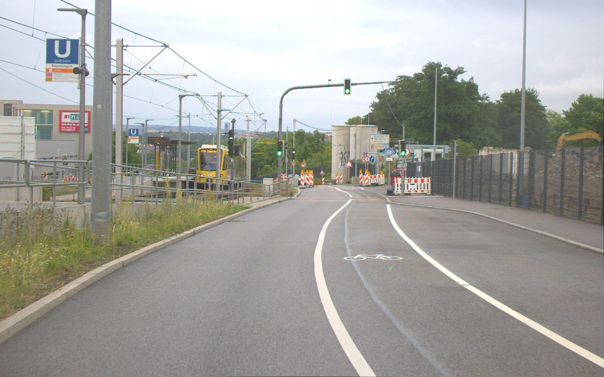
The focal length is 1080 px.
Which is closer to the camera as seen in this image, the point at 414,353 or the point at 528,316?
the point at 414,353

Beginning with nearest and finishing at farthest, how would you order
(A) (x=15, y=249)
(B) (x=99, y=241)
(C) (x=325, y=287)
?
(C) (x=325, y=287), (A) (x=15, y=249), (B) (x=99, y=241)

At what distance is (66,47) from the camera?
2283 centimetres

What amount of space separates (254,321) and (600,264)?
8304 mm

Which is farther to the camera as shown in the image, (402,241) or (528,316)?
(402,241)

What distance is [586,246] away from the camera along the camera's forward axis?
68.8 feet

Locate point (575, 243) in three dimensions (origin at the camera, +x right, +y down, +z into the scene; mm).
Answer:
(5591, 1182, 21888)

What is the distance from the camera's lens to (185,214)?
1076 inches

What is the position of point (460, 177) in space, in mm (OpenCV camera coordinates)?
(9694, -397, 65275)

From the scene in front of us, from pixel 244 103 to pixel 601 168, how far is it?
52.1 metres

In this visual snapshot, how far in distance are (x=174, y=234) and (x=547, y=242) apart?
25.6 feet

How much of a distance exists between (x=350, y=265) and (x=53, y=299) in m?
6.17

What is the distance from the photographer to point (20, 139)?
63547mm

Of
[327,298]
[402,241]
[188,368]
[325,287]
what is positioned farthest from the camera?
[402,241]

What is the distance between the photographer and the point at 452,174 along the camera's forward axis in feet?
201

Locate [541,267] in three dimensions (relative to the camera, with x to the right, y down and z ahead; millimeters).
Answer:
(3729, 1265, 16641)

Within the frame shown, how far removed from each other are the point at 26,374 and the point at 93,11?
50.9 feet

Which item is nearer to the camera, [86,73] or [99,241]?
[99,241]

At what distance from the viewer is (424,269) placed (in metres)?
16.2

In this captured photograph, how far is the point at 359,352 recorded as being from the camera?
8879 mm

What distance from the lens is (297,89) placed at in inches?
2540

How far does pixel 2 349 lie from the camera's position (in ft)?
29.4

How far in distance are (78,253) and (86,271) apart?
66.8 inches
